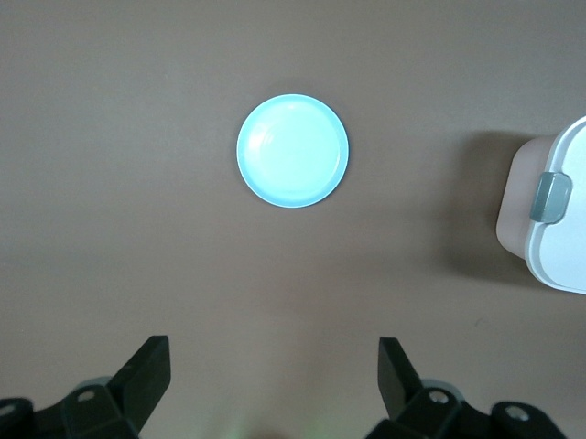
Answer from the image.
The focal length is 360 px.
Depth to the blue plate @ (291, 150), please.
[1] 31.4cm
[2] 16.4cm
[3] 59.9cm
3

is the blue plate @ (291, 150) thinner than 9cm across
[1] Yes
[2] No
2

